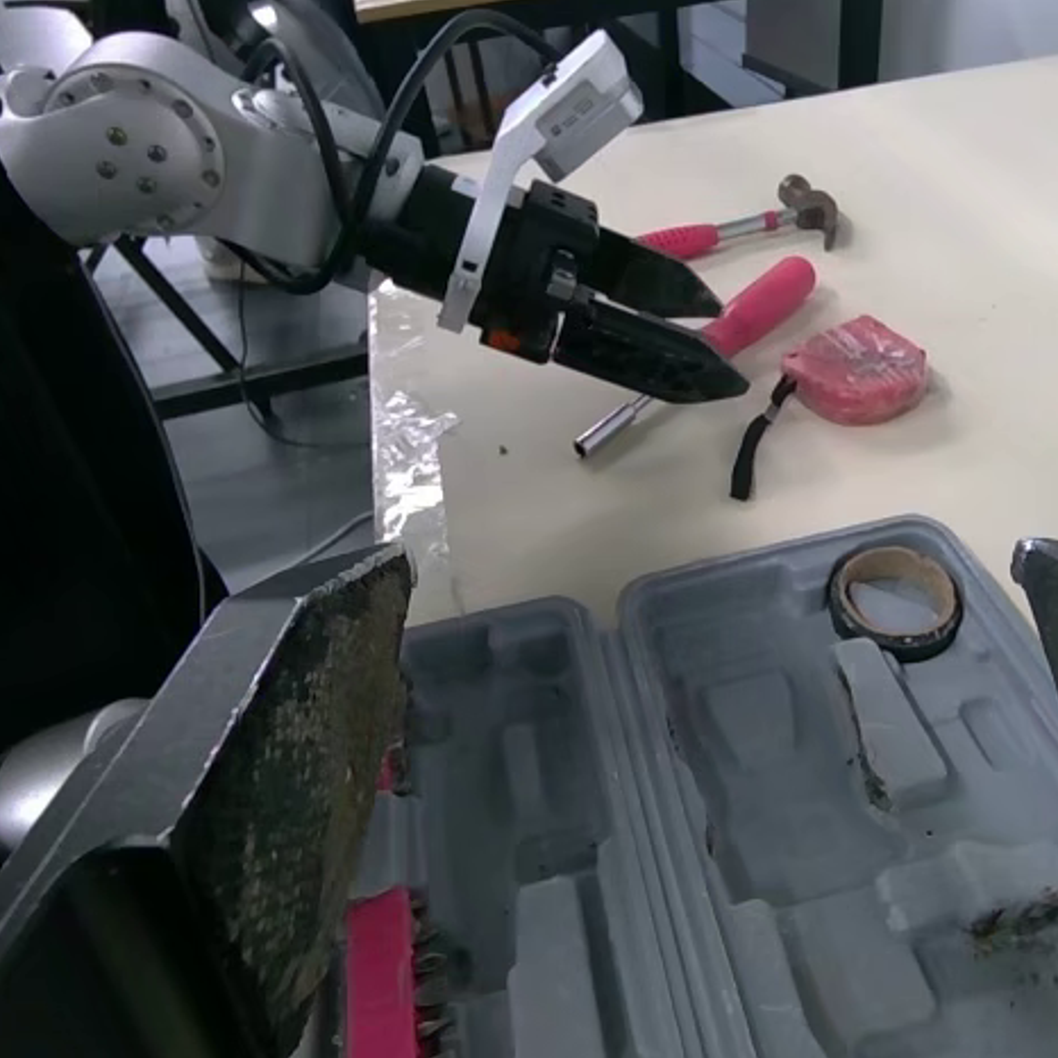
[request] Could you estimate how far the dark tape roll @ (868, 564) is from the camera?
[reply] Roughly 0.306 meters
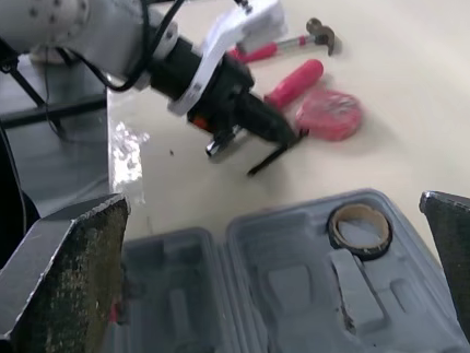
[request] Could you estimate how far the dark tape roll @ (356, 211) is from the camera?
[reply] Roughly 0.307 meters
